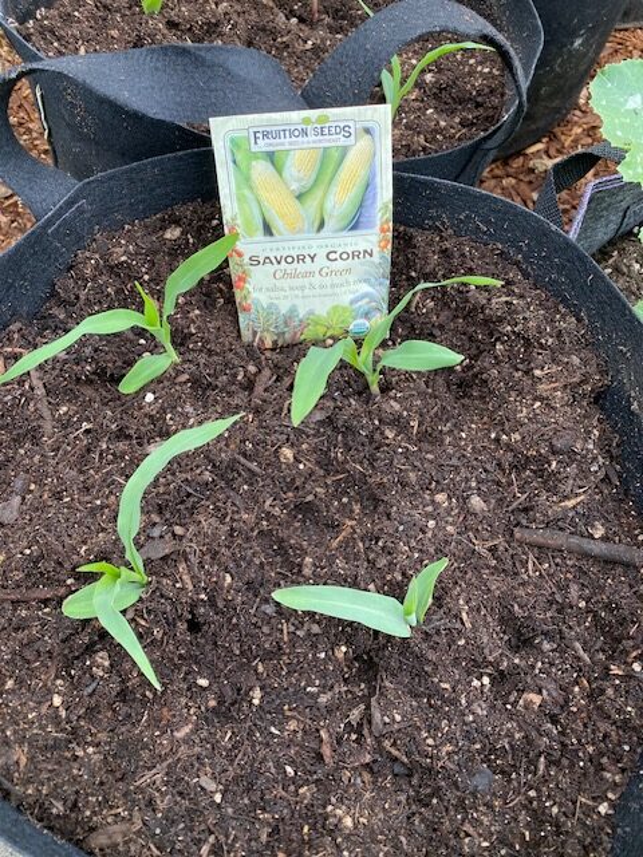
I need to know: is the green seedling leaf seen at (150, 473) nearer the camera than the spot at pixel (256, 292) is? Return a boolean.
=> true
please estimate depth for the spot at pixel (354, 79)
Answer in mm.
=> about 598mm
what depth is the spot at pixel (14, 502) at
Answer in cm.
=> about 58.9cm
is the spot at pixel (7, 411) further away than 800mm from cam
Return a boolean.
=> false
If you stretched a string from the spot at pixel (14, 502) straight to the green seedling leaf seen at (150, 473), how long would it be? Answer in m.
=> about 0.098m
